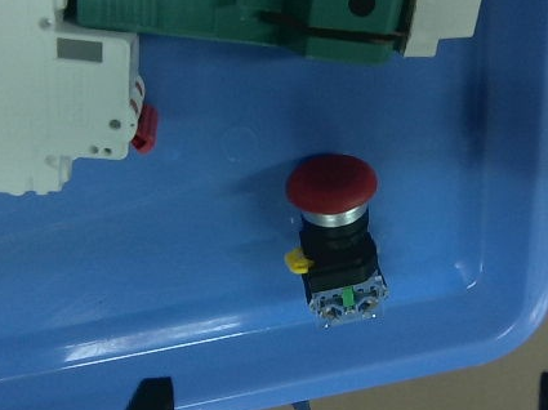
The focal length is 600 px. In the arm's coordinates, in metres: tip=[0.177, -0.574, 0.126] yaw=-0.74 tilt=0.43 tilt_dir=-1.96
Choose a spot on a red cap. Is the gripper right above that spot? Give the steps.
Red cap: pixel (332, 183)
Going straight down, the gripper lands at: (298, 201)
Gap right in the image ≈ 0.014 m
Gap up in the image ≈ 0.006 m
Image right, in the arm's axes = (cos(yaw), sin(yaw)) = (cos(-0.74), sin(-0.74)) = (0.738, -0.674)
Image up, in the arm's axes = (-sin(yaw), cos(yaw)) = (0.674, 0.738)
Move = gap right × image right + gap up × image up = 0.014 × (0.738, -0.674) + 0.006 × (0.674, 0.738) = (0.014, -0.005) m
New position = tip + move = (0.177, -0.574) + (0.014, -0.005) = (0.191, -0.579) m
Distance to move = √(0.014² + (-0.005)²) = 0.015 m
Lined up (within 0.02 m)? 0.015 < 0.02, so yes
